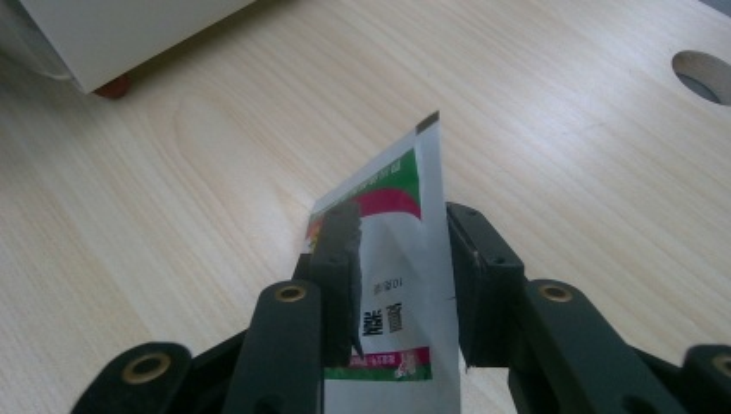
**Question:** How far from the camera would you say point [487, 192] is? (in millimeters) Roughly is fine. Say it as you would aloud.
**Answer:** one hundred seventy-three millimetres

**Question:** I need to know: is point [364, 95] nearer the camera than point [621, 332] is?
**Answer:** no

**Question:** Next: point [54, 370] or point [199, 154], which is closer to the camera?
**Answer:** point [54, 370]

**Question:** Point [66, 114] is less than 240 millimetres from camera, true?
**Answer:** yes

**Question:** What's the camera's distance to point [562, 185]? (in millimeters) Roughly is fine. Say it as you would aloud.
**Answer:** one hundred eighty-one millimetres

